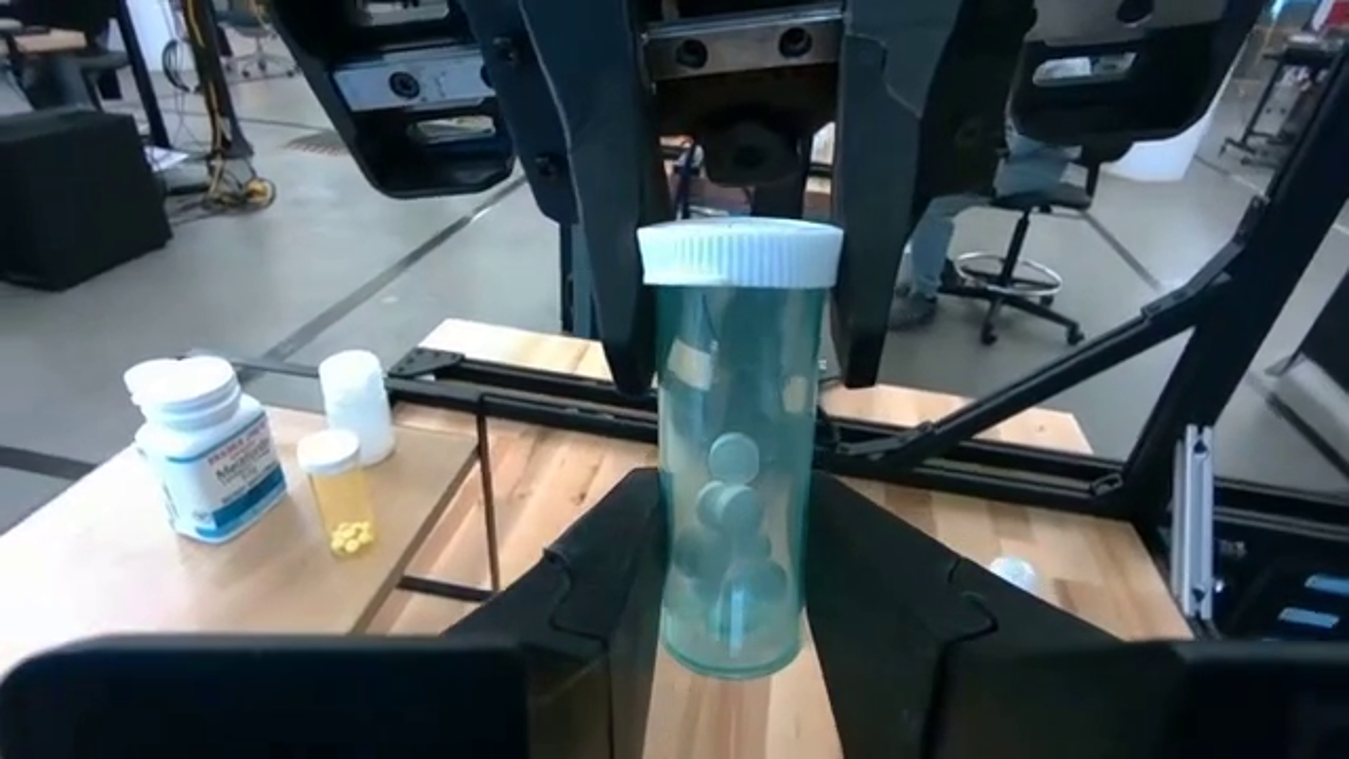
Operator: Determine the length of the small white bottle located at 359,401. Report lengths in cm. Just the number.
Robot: 6.7
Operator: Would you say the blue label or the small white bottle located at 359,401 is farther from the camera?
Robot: small white bottle
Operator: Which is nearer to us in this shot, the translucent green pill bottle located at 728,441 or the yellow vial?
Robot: translucent green pill bottle
